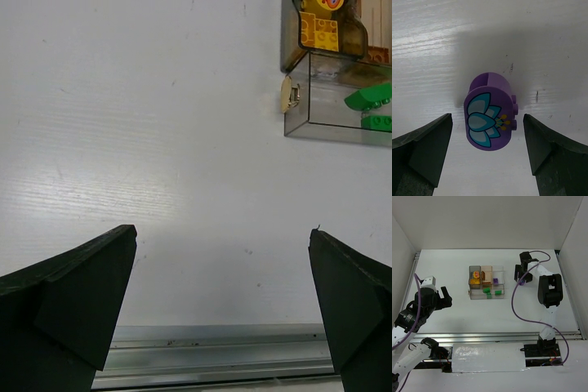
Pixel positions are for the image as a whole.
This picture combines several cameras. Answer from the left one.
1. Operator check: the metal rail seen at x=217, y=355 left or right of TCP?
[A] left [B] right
A
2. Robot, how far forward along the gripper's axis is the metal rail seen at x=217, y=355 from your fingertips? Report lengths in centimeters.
1.0 cm
